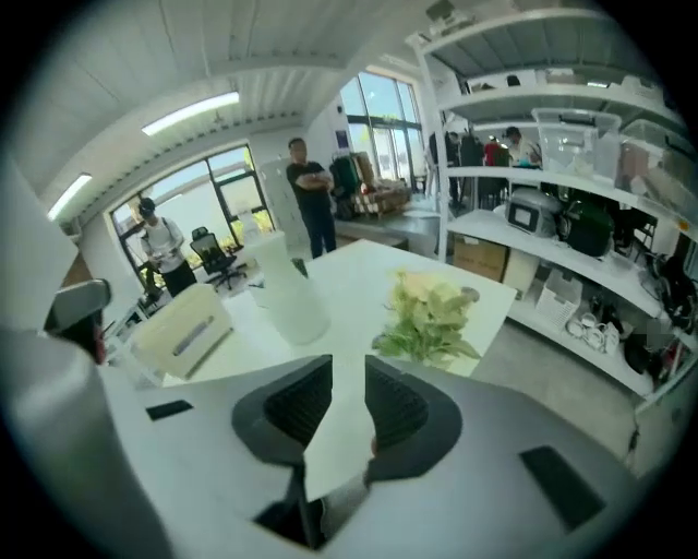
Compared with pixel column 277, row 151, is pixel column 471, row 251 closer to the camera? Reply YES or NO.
YES
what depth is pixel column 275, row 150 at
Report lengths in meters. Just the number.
2.73
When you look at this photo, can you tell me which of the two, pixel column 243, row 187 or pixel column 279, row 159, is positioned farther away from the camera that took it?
pixel column 243, row 187
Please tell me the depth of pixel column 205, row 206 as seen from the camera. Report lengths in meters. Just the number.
2.64
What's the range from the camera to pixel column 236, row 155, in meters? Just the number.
2.52
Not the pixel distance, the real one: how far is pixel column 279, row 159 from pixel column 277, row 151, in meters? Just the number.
0.54
